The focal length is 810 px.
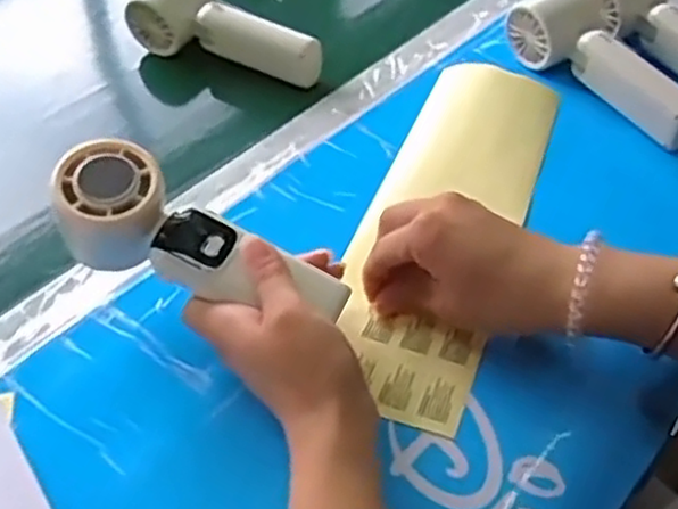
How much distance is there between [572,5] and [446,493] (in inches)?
15.14

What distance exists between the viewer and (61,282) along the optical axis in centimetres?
51.8

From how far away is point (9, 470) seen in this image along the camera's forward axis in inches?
16.69

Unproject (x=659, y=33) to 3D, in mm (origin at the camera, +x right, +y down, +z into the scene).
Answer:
(254, -174, 609)

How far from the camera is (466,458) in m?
0.419

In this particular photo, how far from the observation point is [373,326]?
0.476 meters

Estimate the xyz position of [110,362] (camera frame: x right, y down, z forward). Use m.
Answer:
(-0.126, 0.059, 0.469)

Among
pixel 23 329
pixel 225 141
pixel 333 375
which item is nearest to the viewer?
pixel 333 375

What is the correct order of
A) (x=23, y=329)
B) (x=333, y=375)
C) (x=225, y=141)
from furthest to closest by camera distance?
(x=225, y=141)
(x=23, y=329)
(x=333, y=375)

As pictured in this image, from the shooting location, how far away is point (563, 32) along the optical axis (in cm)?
59.1

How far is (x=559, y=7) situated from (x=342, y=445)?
38.5 centimetres

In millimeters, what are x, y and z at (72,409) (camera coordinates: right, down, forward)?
(-140, 81, 450)

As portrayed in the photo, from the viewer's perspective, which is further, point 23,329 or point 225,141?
point 225,141

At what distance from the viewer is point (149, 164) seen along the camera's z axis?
17.14 inches

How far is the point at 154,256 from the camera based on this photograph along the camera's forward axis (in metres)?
0.435

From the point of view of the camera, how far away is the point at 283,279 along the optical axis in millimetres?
411

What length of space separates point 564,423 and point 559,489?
0.139 ft

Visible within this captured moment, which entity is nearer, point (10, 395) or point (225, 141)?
point (10, 395)

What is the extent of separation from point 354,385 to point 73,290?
0.217 meters

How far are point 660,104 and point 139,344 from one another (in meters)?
0.381

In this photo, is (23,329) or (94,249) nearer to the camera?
(94,249)

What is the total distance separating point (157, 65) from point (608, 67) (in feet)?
1.219

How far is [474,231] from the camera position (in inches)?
16.55
